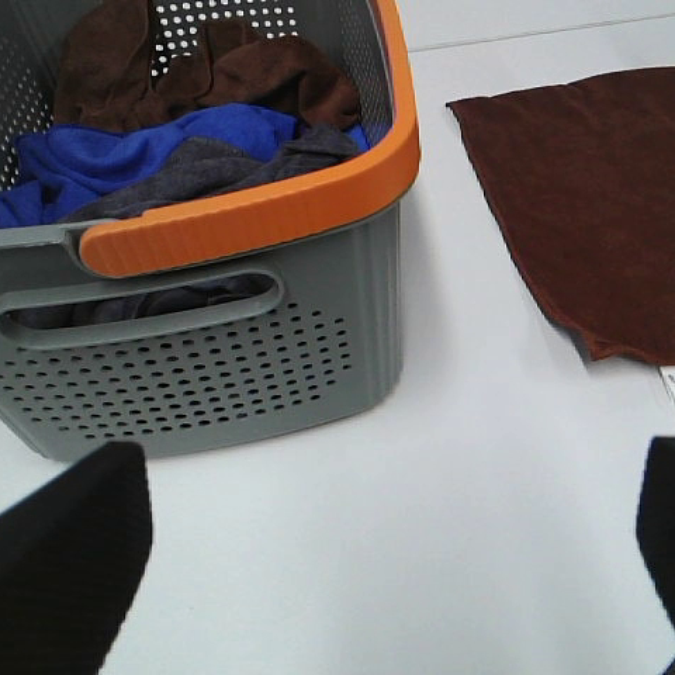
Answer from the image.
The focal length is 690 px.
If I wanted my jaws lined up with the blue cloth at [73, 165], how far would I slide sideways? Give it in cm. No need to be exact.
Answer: 20 centimeters to the left
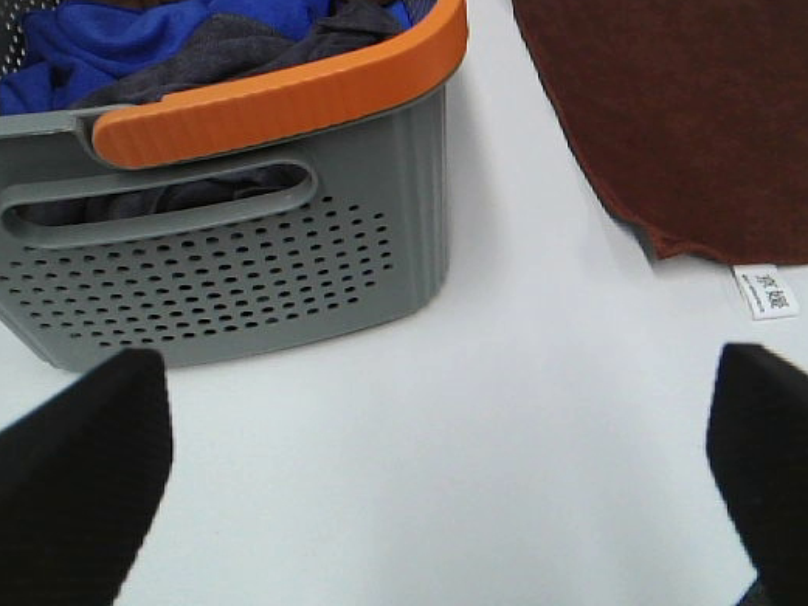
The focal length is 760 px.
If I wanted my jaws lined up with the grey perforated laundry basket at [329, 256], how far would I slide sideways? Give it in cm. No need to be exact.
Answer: 5 centimeters to the left
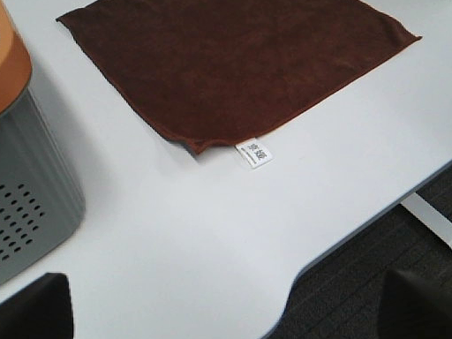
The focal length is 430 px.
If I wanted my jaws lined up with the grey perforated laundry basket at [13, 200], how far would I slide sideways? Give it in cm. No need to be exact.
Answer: 15 centimeters to the left
